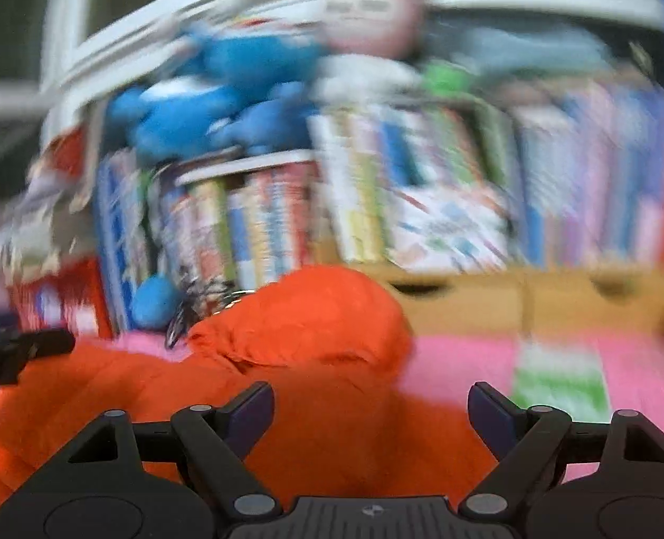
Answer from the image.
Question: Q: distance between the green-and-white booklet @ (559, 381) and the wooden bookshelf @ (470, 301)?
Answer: 14 centimetres

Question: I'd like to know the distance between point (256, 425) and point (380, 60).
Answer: 53 centimetres

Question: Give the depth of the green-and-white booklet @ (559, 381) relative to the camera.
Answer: 31 centimetres

